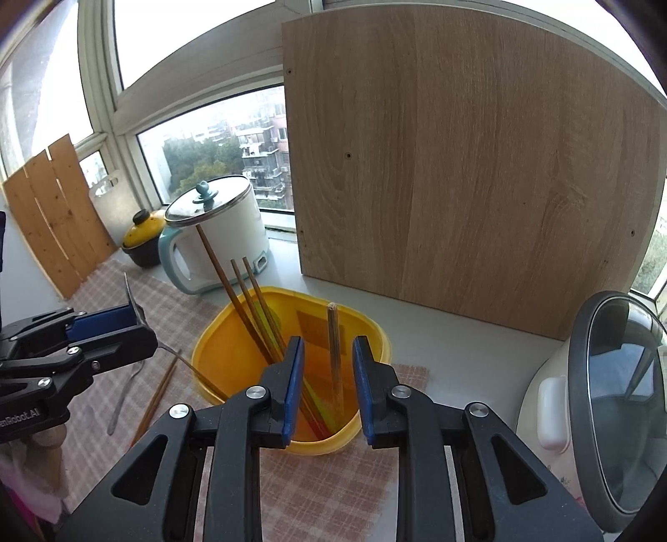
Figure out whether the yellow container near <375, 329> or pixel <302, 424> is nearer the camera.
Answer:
That would be the yellow container near <375, 329>.
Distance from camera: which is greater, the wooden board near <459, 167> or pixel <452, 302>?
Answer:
Pixel <452, 302> is further.
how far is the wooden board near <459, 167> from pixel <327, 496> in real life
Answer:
Roughly 383 millimetres in a straight line.
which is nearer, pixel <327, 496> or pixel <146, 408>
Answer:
Pixel <327, 496> is closest.
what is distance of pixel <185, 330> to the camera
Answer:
374 millimetres from the camera.
